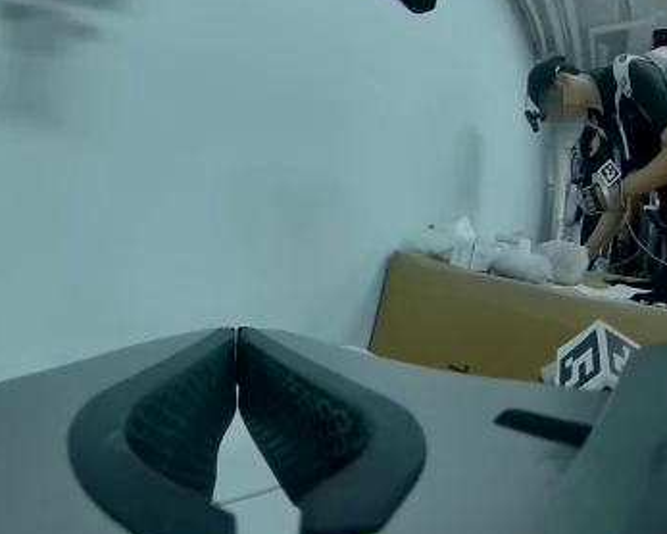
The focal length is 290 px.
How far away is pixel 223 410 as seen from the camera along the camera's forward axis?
0.11 meters

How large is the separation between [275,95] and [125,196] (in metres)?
0.31

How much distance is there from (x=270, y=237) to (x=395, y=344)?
475 mm

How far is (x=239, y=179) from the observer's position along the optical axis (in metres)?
0.44

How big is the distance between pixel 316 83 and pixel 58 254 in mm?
536

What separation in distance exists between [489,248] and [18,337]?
3.021 ft

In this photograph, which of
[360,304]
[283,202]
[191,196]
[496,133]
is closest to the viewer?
[191,196]

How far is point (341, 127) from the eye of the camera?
22.21 inches

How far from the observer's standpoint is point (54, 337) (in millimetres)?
303

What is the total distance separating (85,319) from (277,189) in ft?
1.25

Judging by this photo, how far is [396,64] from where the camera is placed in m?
0.65

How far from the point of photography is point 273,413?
0.10m

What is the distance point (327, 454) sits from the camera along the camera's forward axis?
8.2 cm

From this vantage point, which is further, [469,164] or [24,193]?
[469,164]

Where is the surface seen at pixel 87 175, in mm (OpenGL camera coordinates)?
(-317, 107, -274)

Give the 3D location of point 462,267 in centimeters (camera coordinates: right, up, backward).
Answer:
(29.3, -1.0, -69.0)

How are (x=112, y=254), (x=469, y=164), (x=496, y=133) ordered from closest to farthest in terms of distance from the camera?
(x=112, y=254), (x=469, y=164), (x=496, y=133)

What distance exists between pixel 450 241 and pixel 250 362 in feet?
2.47

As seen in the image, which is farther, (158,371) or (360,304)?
(360,304)

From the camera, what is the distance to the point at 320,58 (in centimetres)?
48.1

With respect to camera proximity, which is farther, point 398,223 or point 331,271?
point 398,223

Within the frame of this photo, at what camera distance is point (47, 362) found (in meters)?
0.30

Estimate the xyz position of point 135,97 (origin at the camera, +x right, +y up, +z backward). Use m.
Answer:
(-0.261, 0.227, -0.283)
